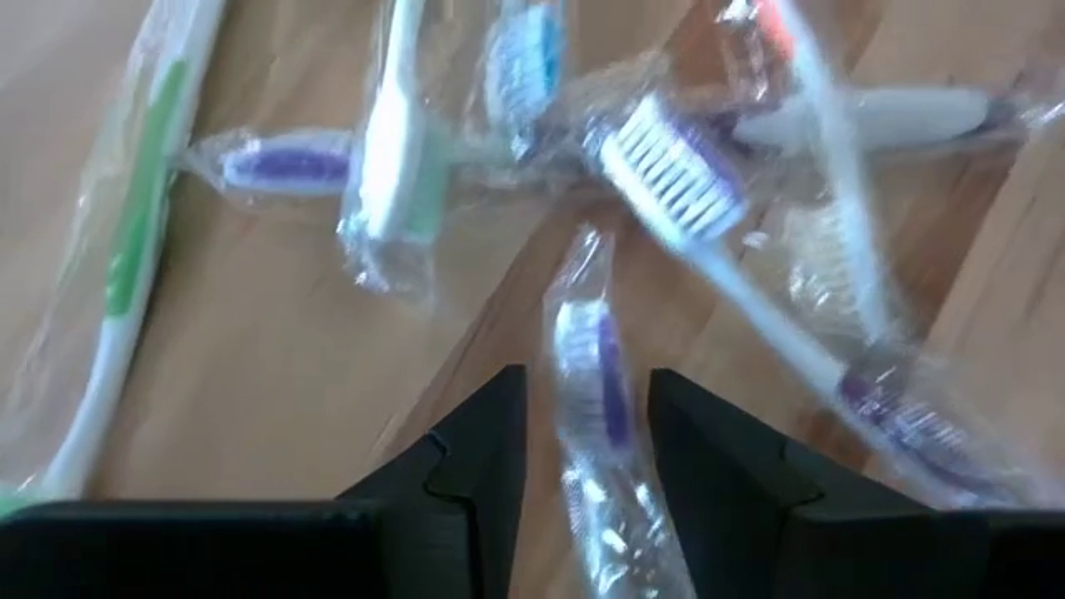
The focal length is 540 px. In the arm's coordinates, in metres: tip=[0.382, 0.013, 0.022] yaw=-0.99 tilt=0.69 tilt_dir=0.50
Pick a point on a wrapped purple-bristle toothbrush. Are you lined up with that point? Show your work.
Wrapped purple-bristle toothbrush: pixel (594, 386)
Going straight down, the gripper lands at: (583, 400)
Error right in the picture ≈ 0.002 m
Error up in the picture ≈ 0.003 m
Picture right, in the arm's axes = (cos(yaw), sin(yaw)) = (cos(-0.99), sin(-0.99)) = (0.549, -0.836)
Picture up, in the arm's axes = (-sin(yaw), cos(yaw)) = (0.836, 0.549)
Move = error right * picture right + error up * picture up = 0.002 * (0.549, -0.836) + 0.003 * (0.836, 0.549) = (0.004, 0.000) m
Goal = tip + move = (0.382, 0.013) + (0.004, 0.000) = (0.386, 0.013) m
Length of the move = sqrt(0.004^2 + 0.000^2) = 0.004 m
Lined up (within 0.02 m)? 0.004 < 0.02, so yes
